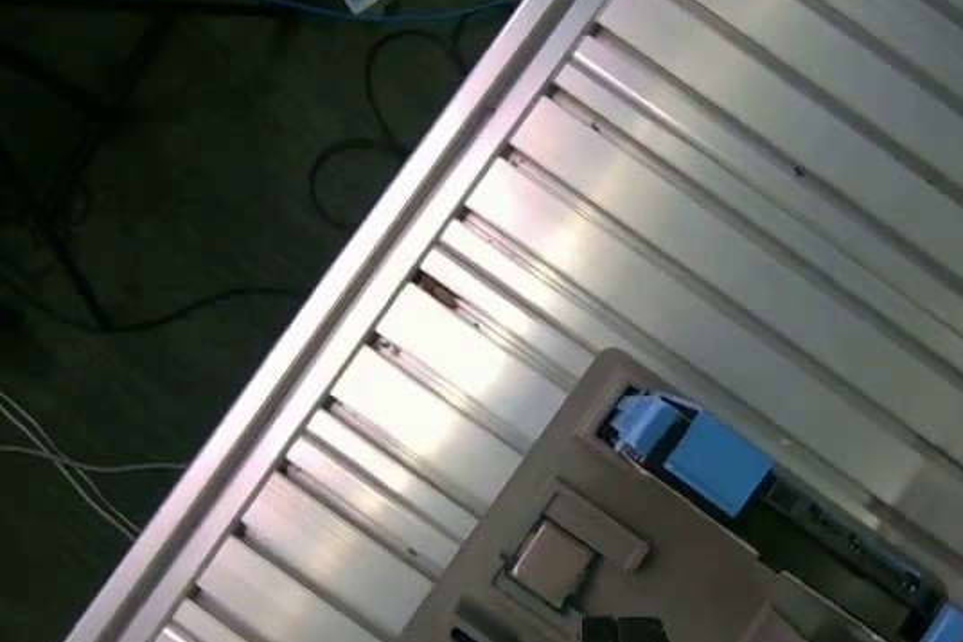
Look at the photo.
A gripper closing on the small square silver chip needs an opening of about 34 mm.
distance from the disk located at (717,461) to the small square silver chip located at (552,556) is roughly 163 mm
The small square silver chip sits 350 mm from the camera.
